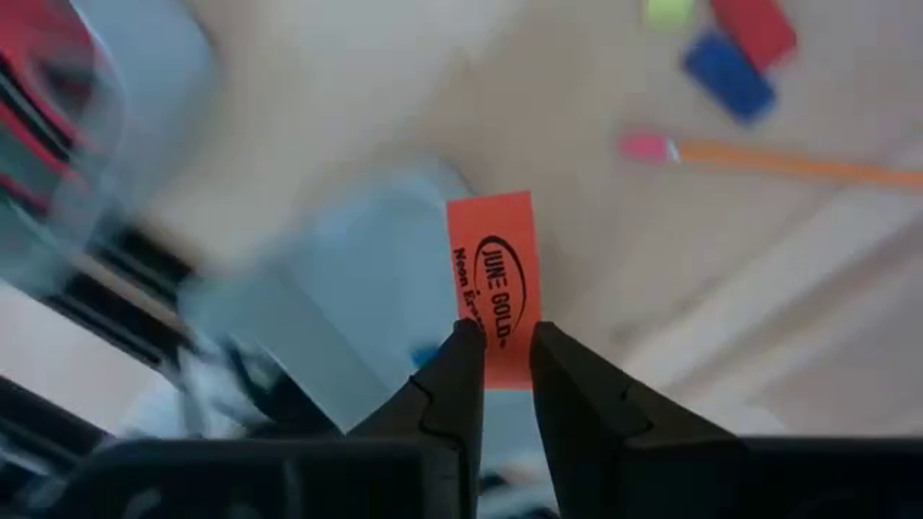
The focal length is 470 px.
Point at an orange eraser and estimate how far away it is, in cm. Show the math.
Pixel: (492, 224)
Edges: (487, 196), (510, 388)
Span in pixels = √((510 − 487)² + (388 − 196)²) = 193 px
Real span ≈ 4.5 cm
Depth = focal length × real span ÷ span in pixels = 470 × 4.5 ÷ 193 = 11.0 cm
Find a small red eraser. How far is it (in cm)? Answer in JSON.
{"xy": [757, 29], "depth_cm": 21.4}
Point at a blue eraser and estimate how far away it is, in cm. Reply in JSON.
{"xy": [718, 67], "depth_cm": 22.2}
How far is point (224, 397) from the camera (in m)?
0.32
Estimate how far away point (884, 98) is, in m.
0.23
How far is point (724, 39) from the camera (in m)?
0.22
